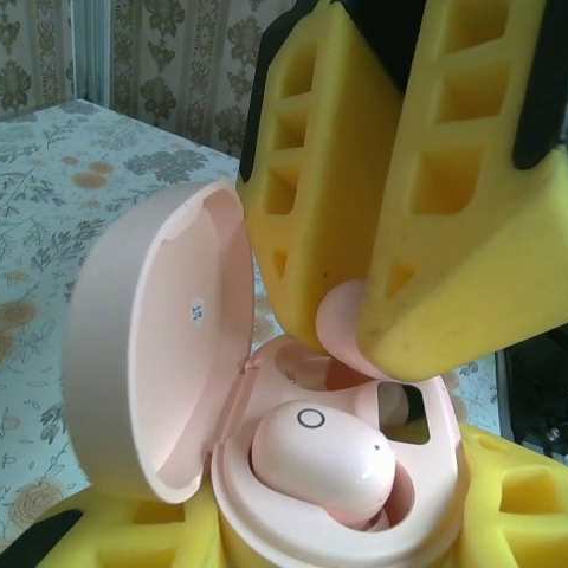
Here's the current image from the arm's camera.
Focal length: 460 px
[request] Guess the length of the earbud seen at (320, 456).
[A] 2 cm [B] 1 cm
[reply] [A] 2 cm
[request] How far is the lid seen at (152, 413) to the earbud seen at (320, 456)?
[A] 8 cm [B] 4 cm [C] 2 cm
[reply] [C] 2 cm
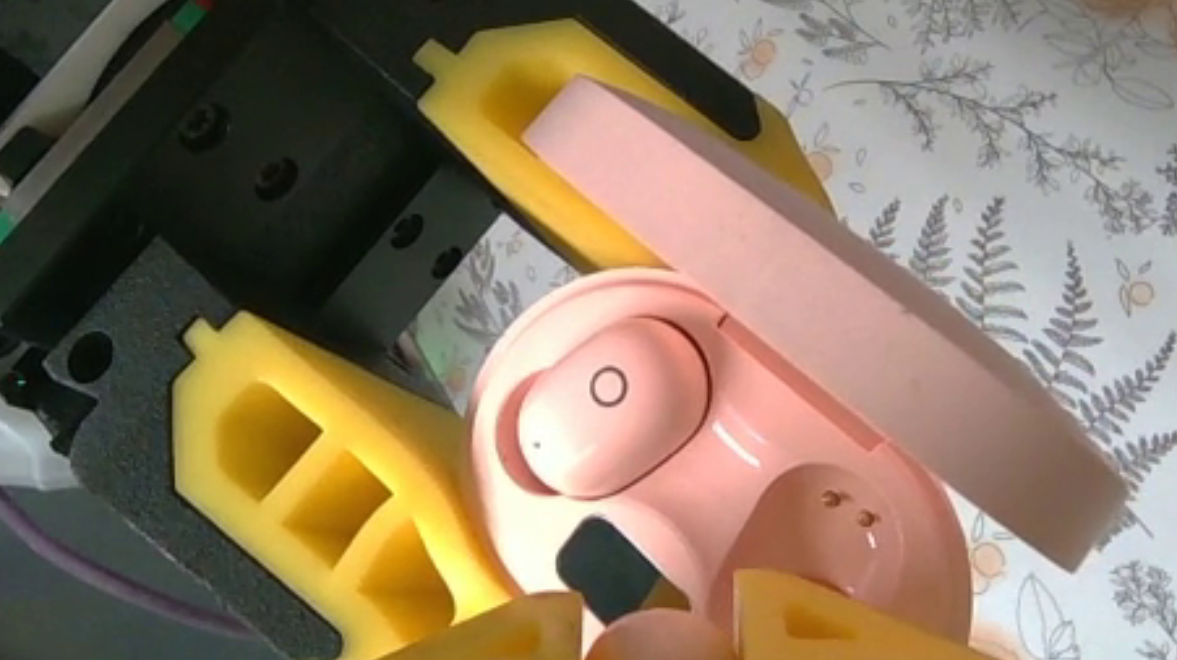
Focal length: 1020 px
[request] How far is the lid seen at (839, 311) to the earbud seen at (619, 403)?
[A] 2 cm [B] 1 cm [C] 4 cm
[reply] [C] 4 cm
